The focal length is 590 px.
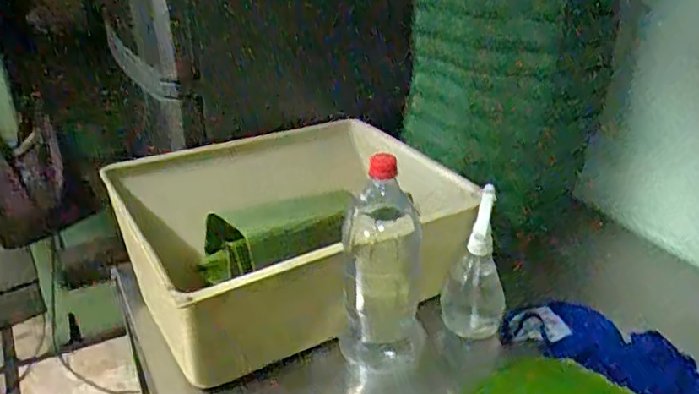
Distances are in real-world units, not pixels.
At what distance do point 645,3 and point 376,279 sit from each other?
579 mm

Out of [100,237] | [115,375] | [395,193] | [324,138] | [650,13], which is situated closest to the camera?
[395,193]

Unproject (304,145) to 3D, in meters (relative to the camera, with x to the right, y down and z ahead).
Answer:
(-0.079, -0.090, 1.022)

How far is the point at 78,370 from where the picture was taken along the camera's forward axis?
5.880 ft

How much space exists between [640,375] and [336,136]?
1.997 feet

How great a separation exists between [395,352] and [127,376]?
4.348 feet

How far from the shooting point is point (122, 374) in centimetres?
179.9

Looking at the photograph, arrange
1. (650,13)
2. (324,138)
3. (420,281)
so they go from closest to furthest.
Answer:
1. (420,281)
2. (650,13)
3. (324,138)

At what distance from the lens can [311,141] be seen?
1.023 metres

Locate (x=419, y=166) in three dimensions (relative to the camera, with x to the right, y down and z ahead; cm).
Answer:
(13.0, -5.5, 108.3)

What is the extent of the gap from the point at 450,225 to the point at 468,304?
0.370 feet

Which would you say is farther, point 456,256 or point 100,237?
point 100,237

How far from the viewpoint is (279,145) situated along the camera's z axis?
1004 millimetres

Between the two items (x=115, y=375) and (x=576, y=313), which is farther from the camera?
(x=115, y=375)

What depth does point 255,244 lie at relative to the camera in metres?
0.800

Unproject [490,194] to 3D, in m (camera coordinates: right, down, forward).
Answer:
(0.189, -0.004, 0.783)

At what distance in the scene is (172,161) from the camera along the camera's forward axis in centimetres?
93.4

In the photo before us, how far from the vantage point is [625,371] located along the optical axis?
778mm

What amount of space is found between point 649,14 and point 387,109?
1.446 feet

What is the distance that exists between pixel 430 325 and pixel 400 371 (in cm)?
8.5

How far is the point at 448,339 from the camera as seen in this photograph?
806mm

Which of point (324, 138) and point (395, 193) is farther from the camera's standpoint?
point (324, 138)

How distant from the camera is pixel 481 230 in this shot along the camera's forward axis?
75.3 cm
